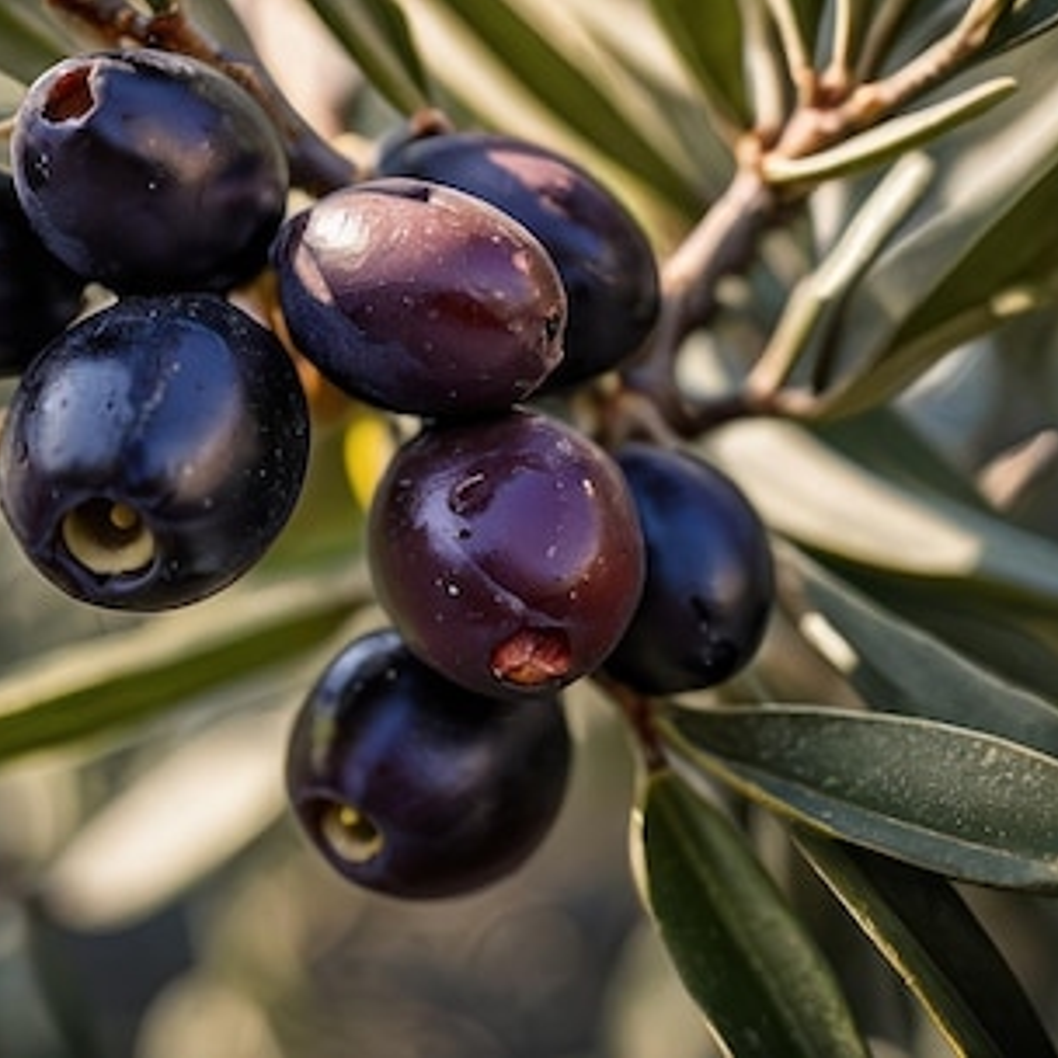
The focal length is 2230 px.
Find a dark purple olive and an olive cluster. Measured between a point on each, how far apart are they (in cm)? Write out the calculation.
Dark purple olive: pixel (154, 450), depth ≈ 12.5 cm
Olive cluster: pixel (231, 426), depth ≈ 12.8 cm
Offset across the image ≈ 0.4 cm
Depth offset = 12.8 - 12.5 = 0.3 cm
Total distance = √(offset across the image² + depth offset²) = √(0.4² + 0.3²) = 0.5 cm
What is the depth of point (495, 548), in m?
0.130
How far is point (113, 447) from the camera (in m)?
0.126
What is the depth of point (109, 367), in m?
0.127
